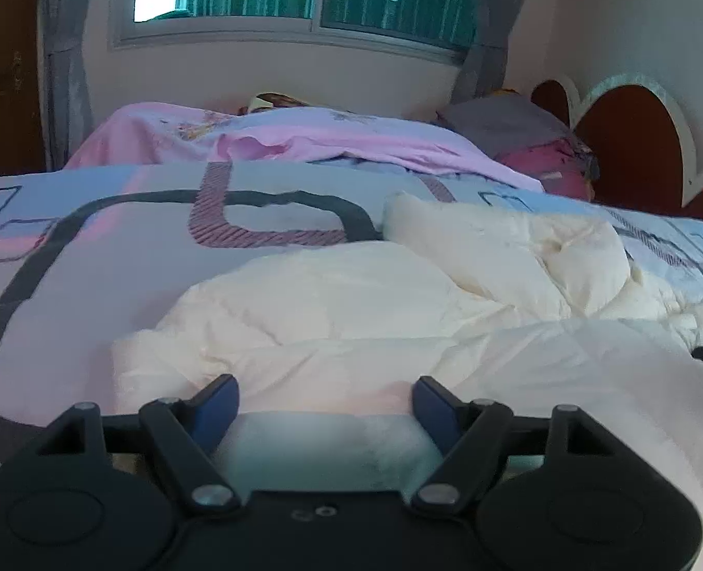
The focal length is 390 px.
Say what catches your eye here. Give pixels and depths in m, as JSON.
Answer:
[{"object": "patterned bed", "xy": [78, 264], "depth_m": 0.191}]

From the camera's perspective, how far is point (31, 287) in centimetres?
16.6

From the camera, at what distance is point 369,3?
134.4 cm

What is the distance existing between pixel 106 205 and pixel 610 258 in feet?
1.324

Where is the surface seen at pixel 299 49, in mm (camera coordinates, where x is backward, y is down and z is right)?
(-1371, -972, -196)

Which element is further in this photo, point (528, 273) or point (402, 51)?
point (402, 51)

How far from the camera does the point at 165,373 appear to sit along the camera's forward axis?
0.129 metres

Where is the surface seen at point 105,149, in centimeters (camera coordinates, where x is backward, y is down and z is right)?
(-67.0, -29.6, -52.0)

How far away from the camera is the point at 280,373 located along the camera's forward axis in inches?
5.64

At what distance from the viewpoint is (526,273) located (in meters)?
0.235

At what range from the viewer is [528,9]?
140.4 centimetres

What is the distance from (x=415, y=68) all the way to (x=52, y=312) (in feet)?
5.766

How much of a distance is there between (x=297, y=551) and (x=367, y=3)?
70.99 inches

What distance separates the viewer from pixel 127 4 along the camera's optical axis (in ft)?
3.376

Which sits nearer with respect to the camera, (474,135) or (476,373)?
(476,373)

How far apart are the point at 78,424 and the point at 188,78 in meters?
1.601

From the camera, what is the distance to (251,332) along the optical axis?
0.154 m

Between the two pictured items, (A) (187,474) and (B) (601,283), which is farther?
(B) (601,283)
